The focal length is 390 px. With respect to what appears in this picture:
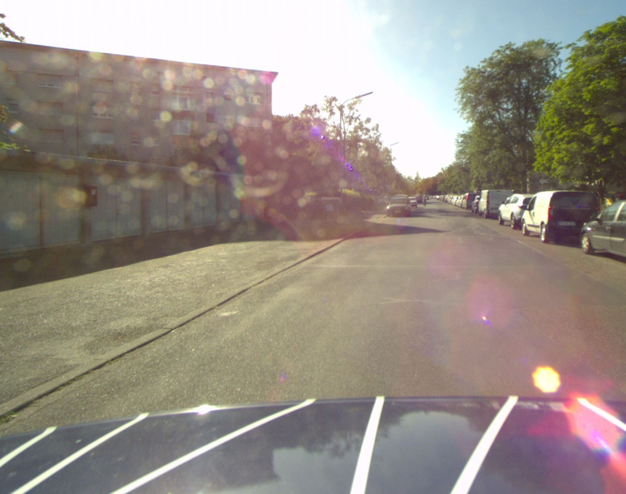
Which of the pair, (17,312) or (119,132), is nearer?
(17,312)

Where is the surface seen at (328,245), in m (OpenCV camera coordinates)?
(0.65, -0.06, 14.13)

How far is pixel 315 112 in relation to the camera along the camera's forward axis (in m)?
52.3

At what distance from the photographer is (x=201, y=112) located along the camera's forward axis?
44.8 metres

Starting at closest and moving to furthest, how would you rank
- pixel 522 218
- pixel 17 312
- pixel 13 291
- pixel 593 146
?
pixel 17 312 → pixel 13 291 → pixel 522 218 → pixel 593 146

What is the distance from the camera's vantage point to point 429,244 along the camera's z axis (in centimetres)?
1301

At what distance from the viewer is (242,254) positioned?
1249 centimetres

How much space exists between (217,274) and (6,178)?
7008 mm

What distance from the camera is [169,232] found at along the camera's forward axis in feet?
61.5

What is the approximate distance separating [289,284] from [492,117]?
158ft

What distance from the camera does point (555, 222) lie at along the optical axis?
36.8 ft

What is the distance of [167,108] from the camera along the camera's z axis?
44.0 m

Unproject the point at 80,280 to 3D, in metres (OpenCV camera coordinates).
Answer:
(-4.75, 0.63, 9.44)

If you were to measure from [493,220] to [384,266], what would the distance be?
17.0 metres

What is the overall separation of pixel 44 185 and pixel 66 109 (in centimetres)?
3479

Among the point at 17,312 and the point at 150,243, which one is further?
the point at 150,243

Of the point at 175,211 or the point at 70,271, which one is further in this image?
the point at 175,211

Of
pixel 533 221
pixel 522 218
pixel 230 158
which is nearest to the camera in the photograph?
pixel 533 221

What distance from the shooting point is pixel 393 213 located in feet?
95.0

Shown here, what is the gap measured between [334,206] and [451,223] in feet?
28.8

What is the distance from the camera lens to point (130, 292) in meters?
7.99

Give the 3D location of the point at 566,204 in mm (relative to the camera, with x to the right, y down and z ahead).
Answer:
(7929, -1292, 11066)

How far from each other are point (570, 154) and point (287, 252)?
15.0 metres
